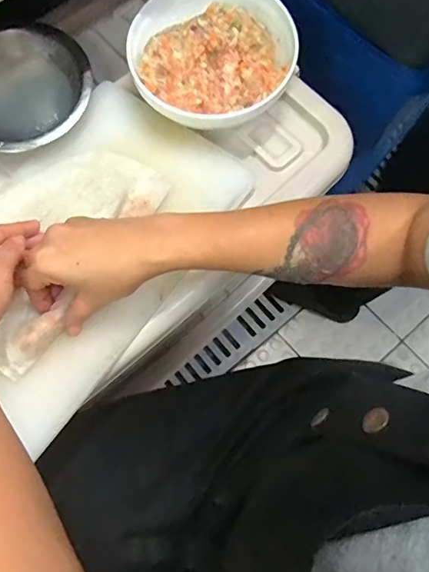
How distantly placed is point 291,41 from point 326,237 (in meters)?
0.24

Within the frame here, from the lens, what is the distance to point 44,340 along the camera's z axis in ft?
1.30

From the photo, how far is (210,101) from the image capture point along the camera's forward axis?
1.531ft

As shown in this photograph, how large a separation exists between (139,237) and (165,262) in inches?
1.09

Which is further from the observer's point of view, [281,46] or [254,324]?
[254,324]

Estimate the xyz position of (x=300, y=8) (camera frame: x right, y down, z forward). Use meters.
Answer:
(0.122, -0.394, 0.656)

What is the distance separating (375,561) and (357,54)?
663mm

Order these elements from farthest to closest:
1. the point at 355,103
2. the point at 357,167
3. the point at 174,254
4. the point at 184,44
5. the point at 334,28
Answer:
the point at 357,167, the point at 355,103, the point at 334,28, the point at 184,44, the point at 174,254

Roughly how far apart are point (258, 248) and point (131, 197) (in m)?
0.15

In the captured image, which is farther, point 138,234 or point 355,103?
point 355,103

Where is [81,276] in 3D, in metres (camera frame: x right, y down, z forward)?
(-0.102, -0.007, 0.345)

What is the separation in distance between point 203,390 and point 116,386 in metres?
0.26

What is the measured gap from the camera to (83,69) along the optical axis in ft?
1.57

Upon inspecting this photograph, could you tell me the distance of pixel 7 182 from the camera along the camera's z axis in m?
0.47

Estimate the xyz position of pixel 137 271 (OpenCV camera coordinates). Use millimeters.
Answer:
(-58, -11, 343)

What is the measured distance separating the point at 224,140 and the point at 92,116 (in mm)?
145

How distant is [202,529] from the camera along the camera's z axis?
0.40m

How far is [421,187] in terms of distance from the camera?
0.82 meters

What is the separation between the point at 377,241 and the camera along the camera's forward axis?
0.35m

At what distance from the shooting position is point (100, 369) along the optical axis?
401 mm

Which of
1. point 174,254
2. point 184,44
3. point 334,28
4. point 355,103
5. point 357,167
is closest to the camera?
point 174,254

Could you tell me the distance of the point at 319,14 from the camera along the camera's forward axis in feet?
2.13
